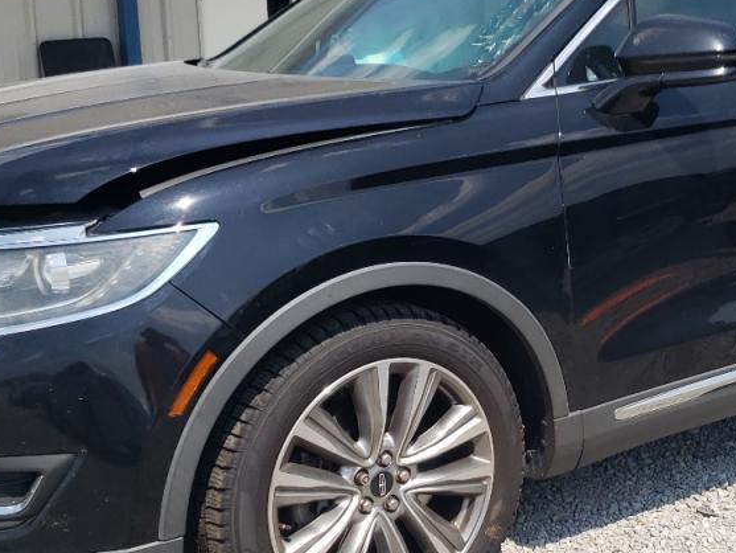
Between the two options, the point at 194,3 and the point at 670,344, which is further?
the point at 194,3

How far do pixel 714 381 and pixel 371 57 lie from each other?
4.27ft

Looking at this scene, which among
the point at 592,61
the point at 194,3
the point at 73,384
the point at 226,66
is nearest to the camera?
the point at 73,384

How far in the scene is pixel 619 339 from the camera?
336cm

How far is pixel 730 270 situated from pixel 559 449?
69 cm

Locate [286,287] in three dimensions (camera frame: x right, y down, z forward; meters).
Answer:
(-0.17, 0.02, 2.91)

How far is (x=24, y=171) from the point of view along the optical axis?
2.91 meters

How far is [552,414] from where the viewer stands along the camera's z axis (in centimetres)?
332

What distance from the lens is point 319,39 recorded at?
4.00m

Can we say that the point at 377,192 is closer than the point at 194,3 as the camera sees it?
Yes

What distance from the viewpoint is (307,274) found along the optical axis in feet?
9.64

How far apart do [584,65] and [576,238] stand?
0.46 metres

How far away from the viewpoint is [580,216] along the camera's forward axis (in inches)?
128

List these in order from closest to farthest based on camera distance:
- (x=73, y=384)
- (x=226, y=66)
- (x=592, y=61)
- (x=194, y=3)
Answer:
(x=73, y=384)
(x=592, y=61)
(x=226, y=66)
(x=194, y=3)

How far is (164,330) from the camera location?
2.80 metres

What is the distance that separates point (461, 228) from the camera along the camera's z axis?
3106 mm

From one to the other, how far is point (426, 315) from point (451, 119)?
18.5 inches

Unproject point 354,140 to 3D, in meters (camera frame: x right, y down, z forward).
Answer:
(-0.03, -0.31, 3.08)

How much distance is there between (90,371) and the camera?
109 inches

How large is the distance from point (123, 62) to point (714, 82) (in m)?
7.07

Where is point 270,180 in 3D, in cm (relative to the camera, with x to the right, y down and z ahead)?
(-21, -21, 296)

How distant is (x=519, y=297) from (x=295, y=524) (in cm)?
75

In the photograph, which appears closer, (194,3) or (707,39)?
(707,39)
